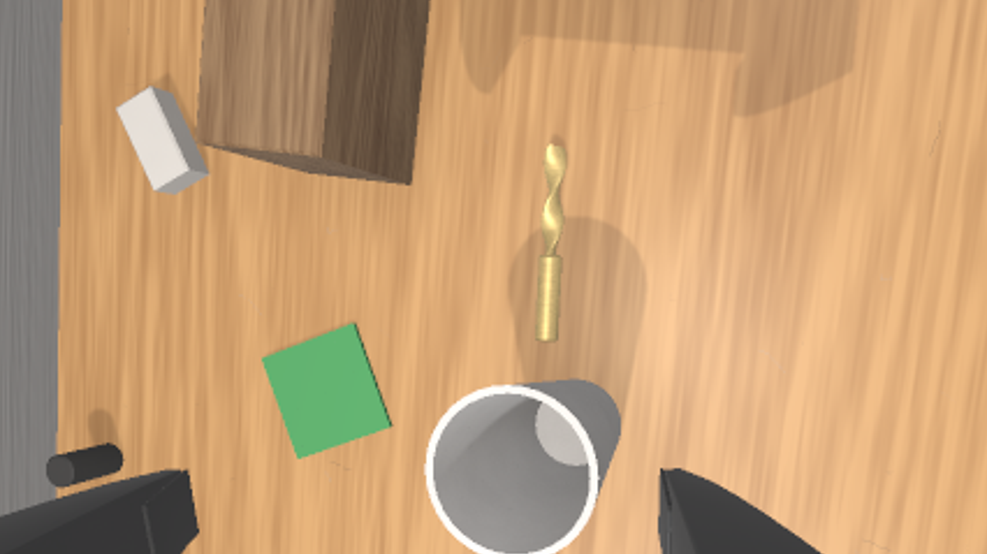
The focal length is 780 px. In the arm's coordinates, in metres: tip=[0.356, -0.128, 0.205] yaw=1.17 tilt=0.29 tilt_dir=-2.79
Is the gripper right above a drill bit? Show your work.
Drill bit: pixel (550, 258)
Where the gripper would land: (584, 399)
Offset right in the image ~ -0.023 m
Offset up in the image ~ 0.063 m
Image right, in the arm's axes = (cos(yaw), sin(yaw)) = (cos(1.17), sin(1.17)) = (0.390, 0.921)
Image up, in the arm's axes = (-sin(yaw), cos(yaw)) = (-0.921, 0.390)
Move = offset right * image right + offset up * image up = -0.023 * (0.390, 0.921) + 0.063 * (-0.921, 0.390) = (-0.067, 0.003) m
New position = tip + move = (0.356, -0.128) + (-0.067, 0.003) = (0.289, -0.125) m
Length of the move = sqrt((-0.067)**2 + 0.003**2) = 0.067 m
Lined up (within 0.02 m)? 0.067 >= 0.02, so no
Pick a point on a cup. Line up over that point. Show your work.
Cup: pixel (522, 467)
Where the gripper would land: (584, 399)
Offset right in the image ~ -0.031 m
Offset up in the image ~ -0.034 m
Image right, in the arm's axes = (cos(yaw), sin(yaw)) = (cos(1.17), sin(1.17)) = (0.390, 0.921)
Image up, in the arm's axes = (-sin(yaw), cos(yaw)) = (-0.921, 0.390)
Move = offset right * image right + offset up * image up = -0.031 * (0.390, 0.921) + (-0.034) * (-0.921, 0.390) = (0.019, -0.042) m
New position = tip + move = (0.356, -0.128) + (0.019, -0.042) = (0.375, -0.170) m
Length of the move = sqrt(0.019**2 + (-0.042)**2) = 0.046 m
Lined up already (within 0.02 m)? 0.046 >= 0.02, so no
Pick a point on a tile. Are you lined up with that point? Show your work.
Tile: pixel (327, 390)
Where the gripper would land: (584, 399)
Offset right in the image ~ -0.149 m
Offset up in the image ~ -0.005 m
Image right, in the arm's axes = (cos(yaw), sin(yaw)) = (cos(1.17), sin(1.17)) = (0.390, 0.921)
Image up, in the arm's axes = (-sin(yaw), cos(yaw)) = (-0.921, 0.390)
Move = offset right * image right + offset up * image up = -0.149 * (0.390, 0.921) + (-0.005) * (-0.921, 0.390) = (-0.054, -0.139) m
New position = tip + move = (0.356, -0.128) + (-0.054, -0.139) = (0.302, -0.267) m
Length of the move = sqrt((-0.054)**2 + (-0.139)**2) = 0.149 m
Lined up (within 0.02 m)? 0.149 >= 0.02, so no
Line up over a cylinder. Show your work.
Cylinder: pixel (84, 464)
Where the gripper would land: (584, 399)
Offset right in the image ~ -0.282 m
Offset up in the image ~ -0.045 m
Image right, in the arm's axes = (cos(yaw), sin(yaw)) = (cos(1.17), sin(1.17)) = (0.390, 0.921)
Image up, in the arm's axes = (-sin(yaw), cos(yaw)) = (-0.921, 0.390)
Move = offset right * image right + offset up * image up = -0.282 * (0.390, 0.921) + (-0.045) * (-0.921, 0.390) = (-0.069, -0.277) m
New position = tip + move = (0.356, -0.128) + (-0.069, -0.277) = (0.287, -0.405) m
Length of the move = sqrt((-0.069)**2 + (-0.277)**2) = 0.285 m
Lined up already (within 0.02 m)? 0.285 >= 0.02, so no
